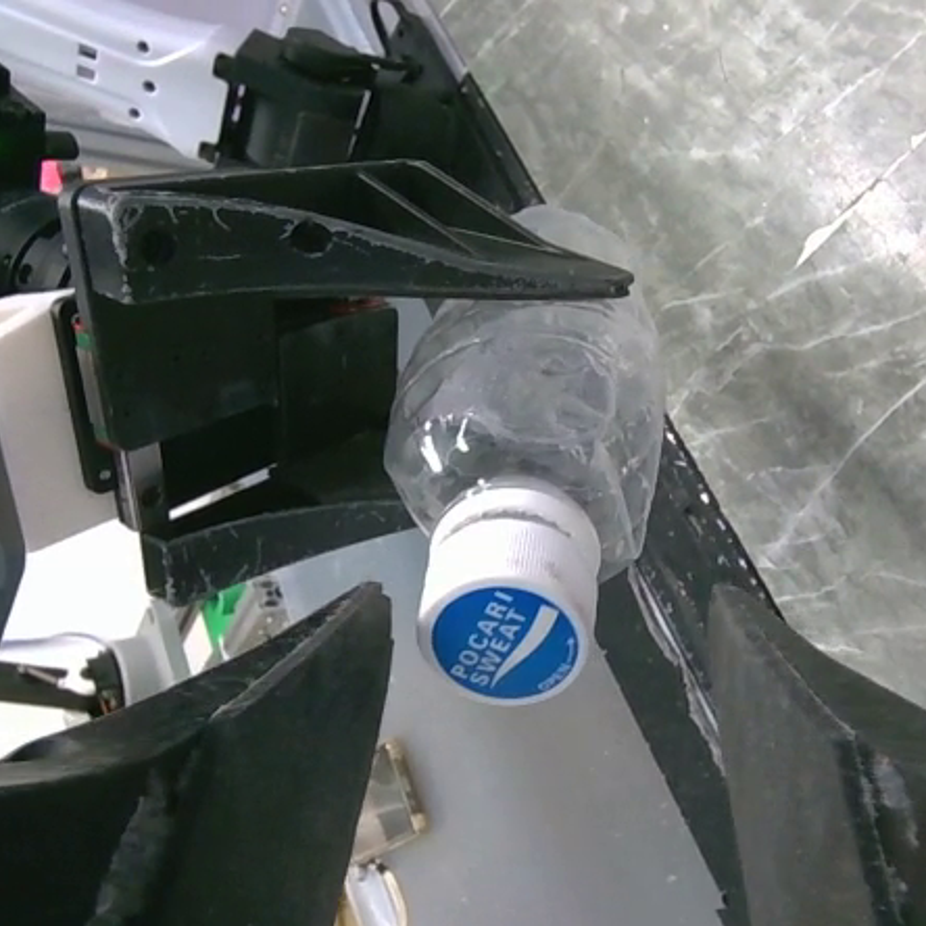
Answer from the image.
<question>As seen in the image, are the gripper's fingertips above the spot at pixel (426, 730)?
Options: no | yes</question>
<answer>yes</answer>
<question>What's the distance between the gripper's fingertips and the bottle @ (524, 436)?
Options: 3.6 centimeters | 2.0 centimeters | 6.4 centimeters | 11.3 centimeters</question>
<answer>3.6 centimeters</answer>
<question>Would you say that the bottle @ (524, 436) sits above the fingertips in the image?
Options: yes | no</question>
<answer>yes</answer>
